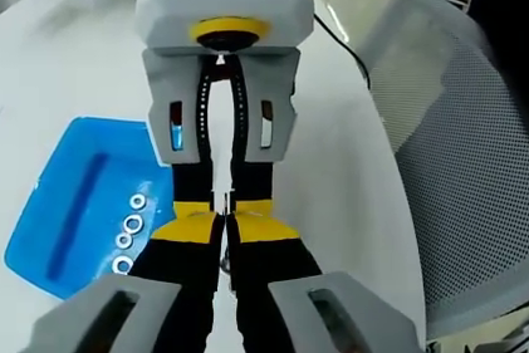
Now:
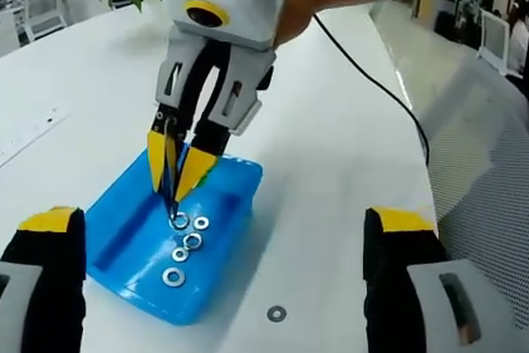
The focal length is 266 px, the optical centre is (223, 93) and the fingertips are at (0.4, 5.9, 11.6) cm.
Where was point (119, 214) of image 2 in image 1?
[57, 209]
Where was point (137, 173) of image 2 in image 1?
[65, 157]
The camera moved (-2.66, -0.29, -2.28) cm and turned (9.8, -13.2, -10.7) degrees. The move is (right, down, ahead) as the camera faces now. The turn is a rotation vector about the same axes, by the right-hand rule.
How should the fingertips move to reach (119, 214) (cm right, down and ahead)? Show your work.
Same point in image 1: (57, 209)
Lens distortion: too large to triangulate
Estimated depth ≈ 22.7 cm
Right of the camera ≈ -10.1 cm
Down from the camera ≈ 11.8 cm
Offset = (right, down, depth) - fingertips = (-10.1, 11.8, 22.7) - (0.4, 5.9, 11.6) = (-10.5, 5.9, 11.1) cm
Between the fingers? no
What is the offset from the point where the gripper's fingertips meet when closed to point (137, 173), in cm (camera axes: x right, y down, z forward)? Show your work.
Same point in image 1: (65, 157)
Lens distortion: too large to triangulate
Estimated depth ≈ 25.0 cm
Right of the camera ≈ -8.7 cm
Down from the camera ≈ 8.1 cm
Offset = (right, down, depth) - fingertips = (-8.7, 8.1, 25.0) - (0.4, 5.9, 11.6) = (-9.1, 2.2, 13.4) cm
Between the fingers? no
